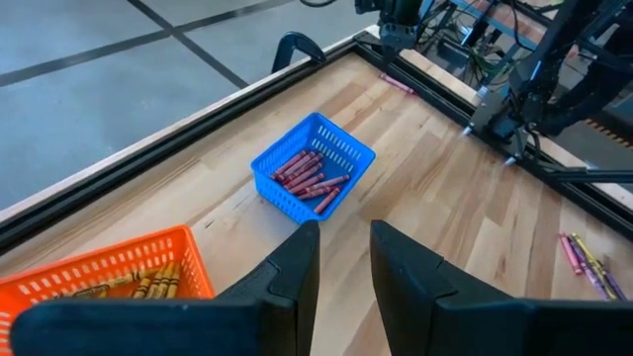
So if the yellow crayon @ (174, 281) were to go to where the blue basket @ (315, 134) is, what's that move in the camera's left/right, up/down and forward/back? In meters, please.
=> right 0.141, up 0.172, forward 0.170
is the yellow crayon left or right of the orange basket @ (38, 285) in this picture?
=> right
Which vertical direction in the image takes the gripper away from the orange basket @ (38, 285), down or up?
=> up
